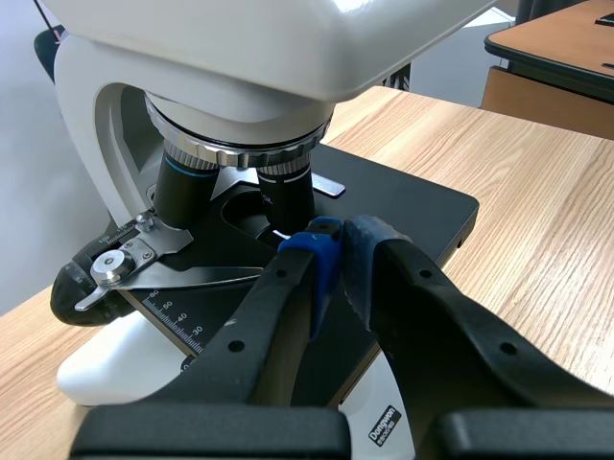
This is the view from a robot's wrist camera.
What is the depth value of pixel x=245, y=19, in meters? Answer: Depth: 0.078 m.
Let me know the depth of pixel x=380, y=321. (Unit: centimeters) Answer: I'd say 11.0 cm.
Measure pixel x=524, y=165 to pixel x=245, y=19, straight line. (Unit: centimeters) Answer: ~52.8 cm
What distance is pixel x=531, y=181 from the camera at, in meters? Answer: It's roughly 0.480 m from the lens.
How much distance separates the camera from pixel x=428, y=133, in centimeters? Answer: 58.9 cm.
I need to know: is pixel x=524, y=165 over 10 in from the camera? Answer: yes
